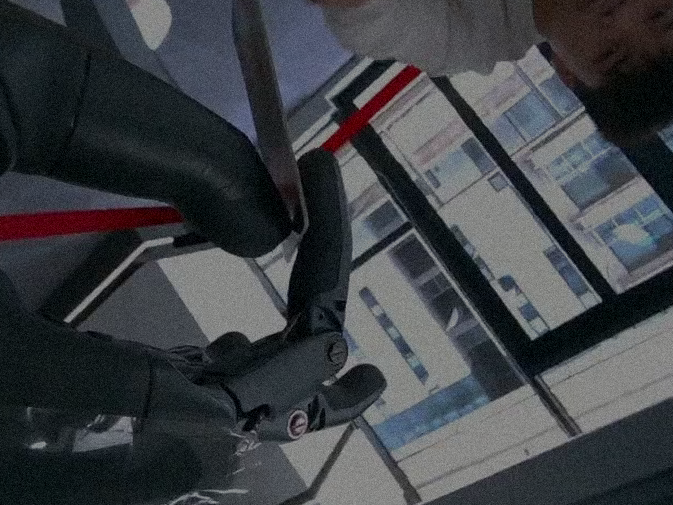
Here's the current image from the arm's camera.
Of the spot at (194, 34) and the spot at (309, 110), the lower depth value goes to the spot at (194, 34).
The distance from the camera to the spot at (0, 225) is 2.6 feet.
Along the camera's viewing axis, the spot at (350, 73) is 11.5 feet out.
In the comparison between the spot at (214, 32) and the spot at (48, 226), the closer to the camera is the spot at (48, 226).
